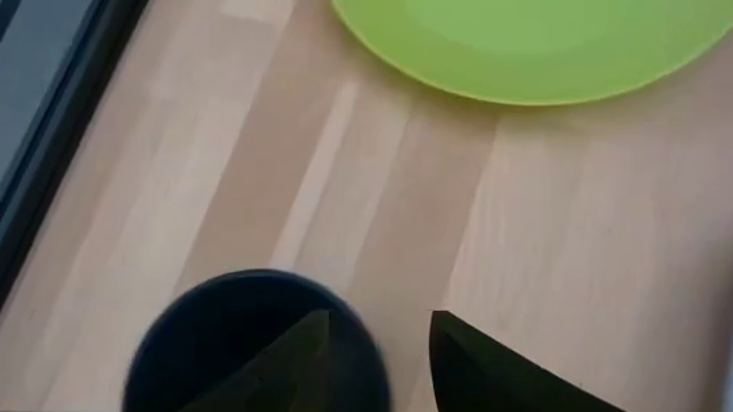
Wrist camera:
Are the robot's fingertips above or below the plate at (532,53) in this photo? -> below
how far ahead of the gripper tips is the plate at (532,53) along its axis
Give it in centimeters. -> approximately 19.0 cm
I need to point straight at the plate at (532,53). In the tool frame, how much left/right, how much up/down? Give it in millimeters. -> right 104 mm; up 77 mm
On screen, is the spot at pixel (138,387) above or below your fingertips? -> below
